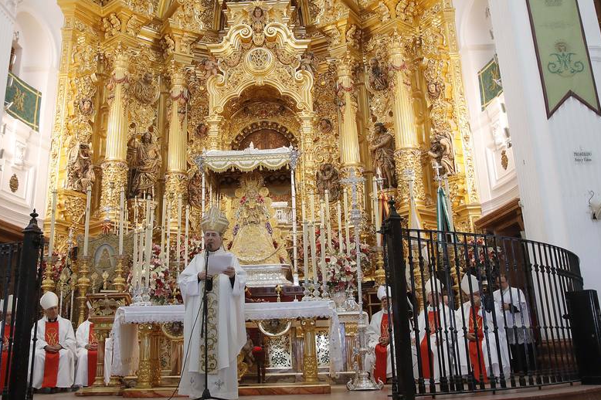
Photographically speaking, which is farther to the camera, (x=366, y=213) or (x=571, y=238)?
(x=366, y=213)

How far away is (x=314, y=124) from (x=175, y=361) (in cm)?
773

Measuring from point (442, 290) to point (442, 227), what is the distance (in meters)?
5.74

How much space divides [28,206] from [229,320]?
7.83m

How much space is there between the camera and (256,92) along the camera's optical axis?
49.1ft

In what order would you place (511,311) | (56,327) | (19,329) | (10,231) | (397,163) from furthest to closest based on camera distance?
1. (397,163)
2. (10,231)
3. (56,327)
4. (511,311)
5. (19,329)

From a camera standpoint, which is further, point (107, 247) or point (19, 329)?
point (107, 247)

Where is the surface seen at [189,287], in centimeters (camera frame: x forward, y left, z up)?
(617, 110, -86)

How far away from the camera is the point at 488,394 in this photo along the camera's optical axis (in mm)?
5789

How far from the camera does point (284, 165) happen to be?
45.9 feet

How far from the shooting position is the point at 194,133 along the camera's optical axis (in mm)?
14777

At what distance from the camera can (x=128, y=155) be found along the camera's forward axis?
13898 mm

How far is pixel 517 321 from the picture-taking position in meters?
7.61

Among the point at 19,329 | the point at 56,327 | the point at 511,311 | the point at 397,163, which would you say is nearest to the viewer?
the point at 19,329

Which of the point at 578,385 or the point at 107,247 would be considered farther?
the point at 107,247

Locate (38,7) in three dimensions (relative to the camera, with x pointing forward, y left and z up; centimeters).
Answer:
(1256, 546, 401)

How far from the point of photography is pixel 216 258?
6018 mm

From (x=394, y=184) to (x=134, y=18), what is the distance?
23.2 feet

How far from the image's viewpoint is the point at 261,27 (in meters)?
14.7

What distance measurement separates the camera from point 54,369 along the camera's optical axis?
26.7ft

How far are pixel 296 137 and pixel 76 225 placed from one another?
17.9ft

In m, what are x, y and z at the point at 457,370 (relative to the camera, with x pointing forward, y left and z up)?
(5.57, -1.36, -1.47)

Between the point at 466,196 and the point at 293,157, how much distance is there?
3672 mm
